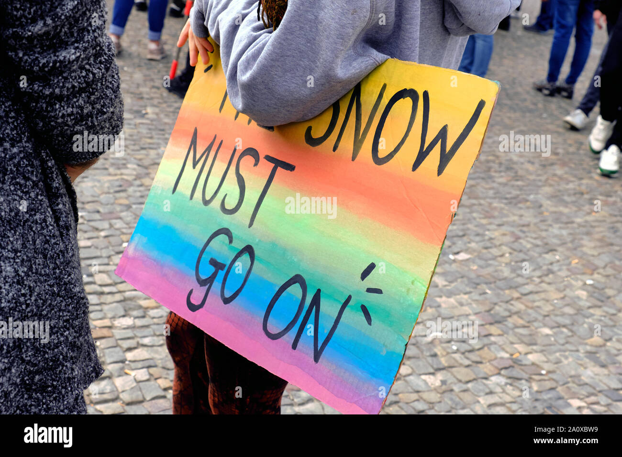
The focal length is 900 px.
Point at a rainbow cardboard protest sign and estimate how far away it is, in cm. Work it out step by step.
Pixel: (312, 223)
Edge pixels: (182, 316), (495, 92)
Size in pixels = sqrt((495 - 182)^2 + (316 - 92)^2) = 385 px
Real size ≈ 85.0 cm
Depth = focal length * real size / size in pixels = 900 * 85.0 / 385 = 198.7 cm
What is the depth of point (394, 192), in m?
1.914
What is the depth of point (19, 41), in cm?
163.6
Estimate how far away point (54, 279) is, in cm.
175.4
